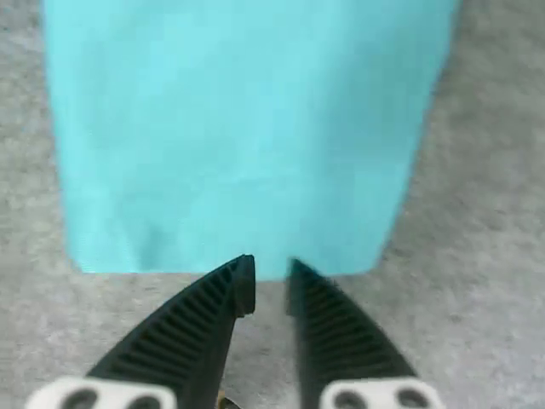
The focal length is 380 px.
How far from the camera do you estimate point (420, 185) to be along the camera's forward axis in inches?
8.20

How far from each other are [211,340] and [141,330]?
1.7 cm

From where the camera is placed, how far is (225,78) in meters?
0.190

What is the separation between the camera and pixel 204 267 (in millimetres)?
230

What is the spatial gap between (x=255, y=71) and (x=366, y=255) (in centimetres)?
11.9

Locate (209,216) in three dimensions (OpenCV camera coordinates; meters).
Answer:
(-0.040, 0.007, 0.218)

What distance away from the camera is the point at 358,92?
191 millimetres

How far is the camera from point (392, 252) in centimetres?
22.3

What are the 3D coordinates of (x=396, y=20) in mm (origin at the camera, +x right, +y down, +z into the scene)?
(54, -85, 179)

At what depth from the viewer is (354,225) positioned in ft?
0.714

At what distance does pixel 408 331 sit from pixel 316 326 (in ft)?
0.553

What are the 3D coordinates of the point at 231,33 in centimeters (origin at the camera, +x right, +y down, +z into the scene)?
(-2.3, -8.1, 18.3)

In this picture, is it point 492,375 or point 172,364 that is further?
point 492,375

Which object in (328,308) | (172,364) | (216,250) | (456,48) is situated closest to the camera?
(172,364)

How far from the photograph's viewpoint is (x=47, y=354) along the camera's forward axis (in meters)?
0.254

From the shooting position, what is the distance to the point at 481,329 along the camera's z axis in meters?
0.243

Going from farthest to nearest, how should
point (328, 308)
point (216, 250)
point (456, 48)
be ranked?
point (216, 250)
point (456, 48)
point (328, 308)

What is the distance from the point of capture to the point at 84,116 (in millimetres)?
198

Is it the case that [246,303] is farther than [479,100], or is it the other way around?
[479,100]

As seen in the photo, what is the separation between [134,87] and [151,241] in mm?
86

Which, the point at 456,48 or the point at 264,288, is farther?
the point at 264,288

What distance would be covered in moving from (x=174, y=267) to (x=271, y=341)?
7.9cm

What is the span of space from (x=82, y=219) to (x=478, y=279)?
234mm
